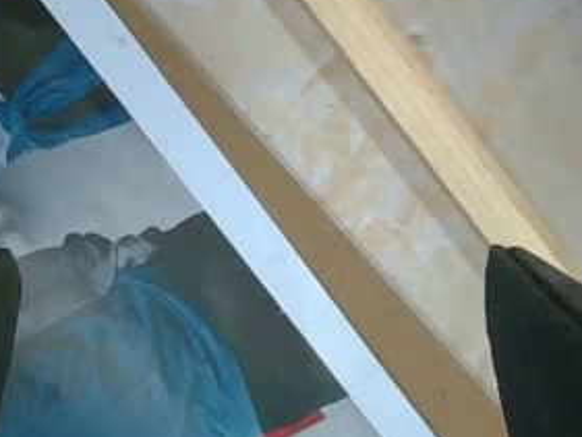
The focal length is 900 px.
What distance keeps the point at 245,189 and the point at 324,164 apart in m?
0.029

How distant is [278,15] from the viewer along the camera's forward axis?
0.946ft

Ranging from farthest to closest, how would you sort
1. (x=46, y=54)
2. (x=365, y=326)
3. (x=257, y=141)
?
(x=365, y=326)
(x=257, y=141)
(x=46, y=54)

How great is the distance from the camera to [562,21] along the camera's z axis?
30.4 centimetres

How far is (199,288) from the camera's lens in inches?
12.20

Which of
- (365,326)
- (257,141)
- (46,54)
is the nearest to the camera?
(46,54)

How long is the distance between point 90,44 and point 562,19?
15.8 cm

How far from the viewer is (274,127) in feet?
0.983

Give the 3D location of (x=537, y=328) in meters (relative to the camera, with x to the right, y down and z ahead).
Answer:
(0.033, 0.015, 0.125)

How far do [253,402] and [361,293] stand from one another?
0.055 m

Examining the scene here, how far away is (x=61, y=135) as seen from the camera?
11.23 inches

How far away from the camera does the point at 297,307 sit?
1.040 ft

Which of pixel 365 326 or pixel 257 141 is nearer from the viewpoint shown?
pixel 257 141

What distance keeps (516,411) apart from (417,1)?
7.39 inches

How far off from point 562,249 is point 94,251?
0.167m

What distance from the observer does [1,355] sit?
14.0 cm

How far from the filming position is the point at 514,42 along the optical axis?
304mm

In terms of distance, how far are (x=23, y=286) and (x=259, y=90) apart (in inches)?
4.07

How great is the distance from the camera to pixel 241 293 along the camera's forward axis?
1.025ft

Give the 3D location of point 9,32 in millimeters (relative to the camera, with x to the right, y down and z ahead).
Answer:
(-88, -58, 272)

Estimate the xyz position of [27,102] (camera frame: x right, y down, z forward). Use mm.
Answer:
(-84, -37, 280)
